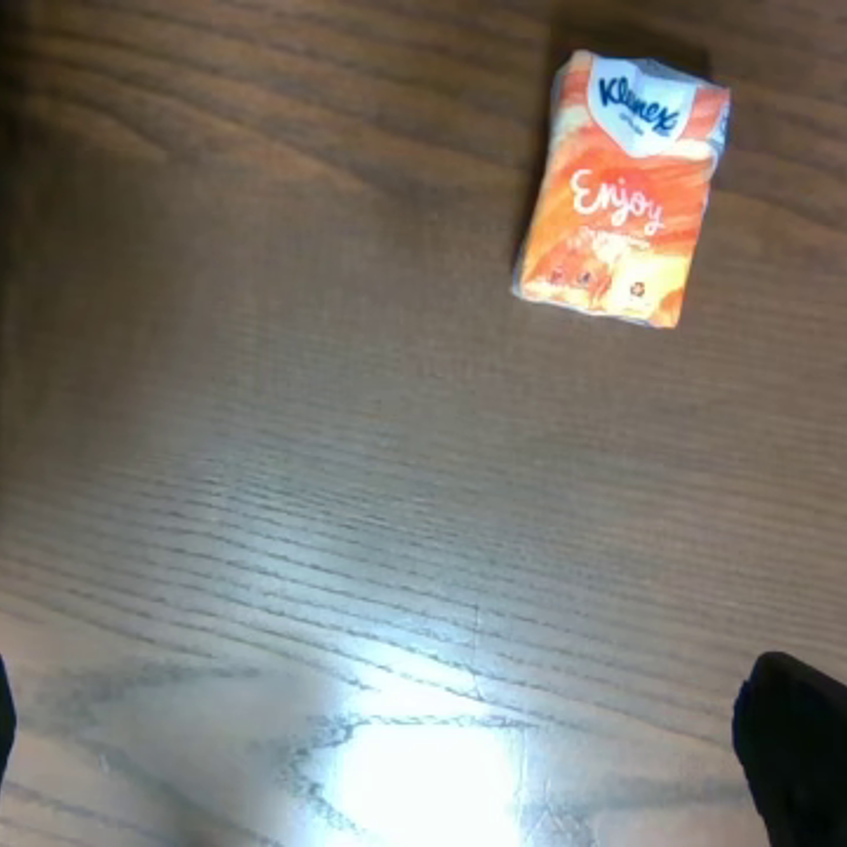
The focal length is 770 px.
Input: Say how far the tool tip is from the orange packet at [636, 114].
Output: The fingertips are 0.200 m from the orange packet at [636, 114].
